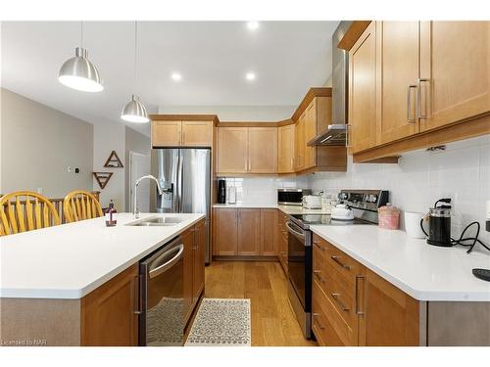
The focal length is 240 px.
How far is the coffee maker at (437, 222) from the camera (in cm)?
120.7
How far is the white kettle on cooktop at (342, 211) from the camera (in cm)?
208.8
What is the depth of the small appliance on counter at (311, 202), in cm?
335.5
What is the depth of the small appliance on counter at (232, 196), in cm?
426.6
